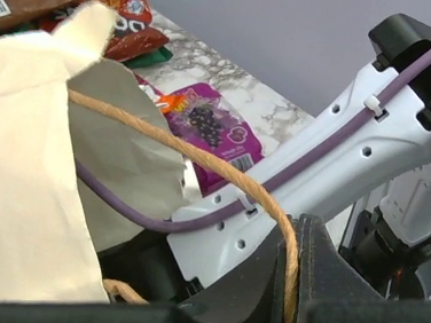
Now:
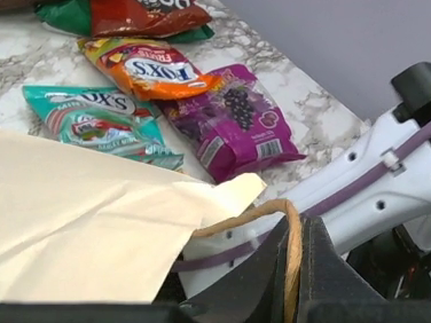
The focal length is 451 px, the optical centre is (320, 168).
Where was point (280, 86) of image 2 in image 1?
[245, 102]
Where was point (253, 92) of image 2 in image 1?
[219, 109]
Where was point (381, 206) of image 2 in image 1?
moved
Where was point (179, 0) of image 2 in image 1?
[133, 24]
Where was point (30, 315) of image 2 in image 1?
on the gripper
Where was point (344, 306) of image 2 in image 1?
on the gripper
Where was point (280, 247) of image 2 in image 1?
on the gripper
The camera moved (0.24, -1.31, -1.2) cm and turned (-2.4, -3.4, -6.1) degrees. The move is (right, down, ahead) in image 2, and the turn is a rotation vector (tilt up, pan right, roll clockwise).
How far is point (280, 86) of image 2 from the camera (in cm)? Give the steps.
Match in image 1: (245, 102)
Lens distortion: small
With the camera's turn undone = (245, 102) rotated by (2.4, 3.4, 6.1) degrees = (280, 77)
Disparity in y = 77 − 86 = -9 px, too small to triangulate
Depth by eye ≈ 76.4 cm
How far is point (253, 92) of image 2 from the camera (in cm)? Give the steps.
Match in image 1: (219, 109)
Lens distortion: small
With the camera's turn undone = (219, 109) rotated by (2.4, 3.4, 6.1) degrees = (254, 81)
Disparity in y = 81 − 92 = -11 px
Pixels from centre = 81 − 168 = -87 px
Depth = (focal length × move down − pixels from centre × move ahead) / disparity = (451 × (-1.31) − (-87) × (-1.2)) / (-11) = (-590.81 − 104.4) / (-11) = -695.21 / (-11) = 63.2 cm
